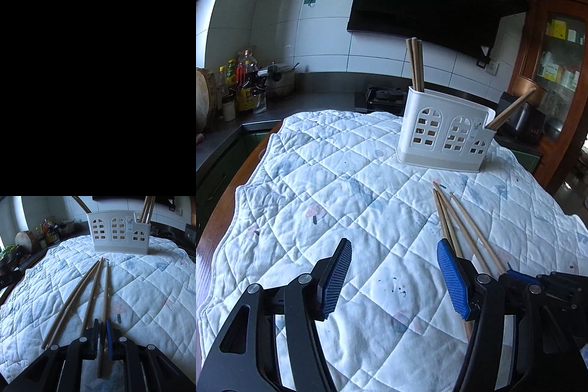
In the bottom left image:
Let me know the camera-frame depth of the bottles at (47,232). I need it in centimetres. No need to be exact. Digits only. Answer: 67
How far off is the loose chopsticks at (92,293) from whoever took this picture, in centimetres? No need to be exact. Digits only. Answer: 16
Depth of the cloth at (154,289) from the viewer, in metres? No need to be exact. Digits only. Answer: 0.16
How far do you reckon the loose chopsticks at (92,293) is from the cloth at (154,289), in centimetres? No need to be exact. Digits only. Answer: 12
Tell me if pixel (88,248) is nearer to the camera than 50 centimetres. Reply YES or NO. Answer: YES.
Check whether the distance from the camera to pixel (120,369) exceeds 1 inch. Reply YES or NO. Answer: YES.
